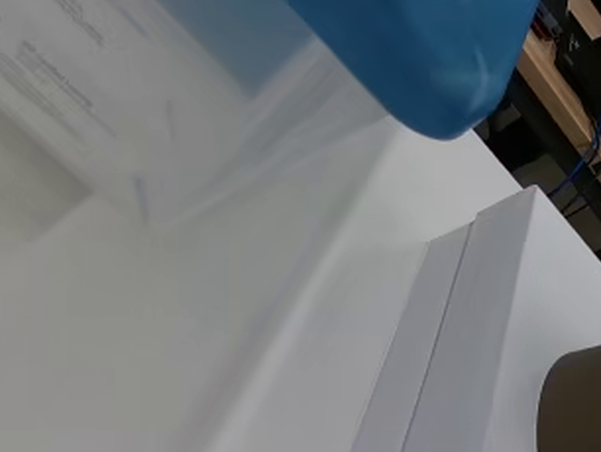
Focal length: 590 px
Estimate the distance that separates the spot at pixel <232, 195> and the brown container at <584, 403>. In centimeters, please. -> 22.9 cm
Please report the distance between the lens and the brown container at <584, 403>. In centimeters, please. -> 30.1 cm
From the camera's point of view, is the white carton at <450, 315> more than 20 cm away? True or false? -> true
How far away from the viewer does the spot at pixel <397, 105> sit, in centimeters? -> 14.4 cm
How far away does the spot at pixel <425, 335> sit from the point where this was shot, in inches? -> 15.4 in
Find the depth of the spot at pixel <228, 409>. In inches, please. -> 12.7 in
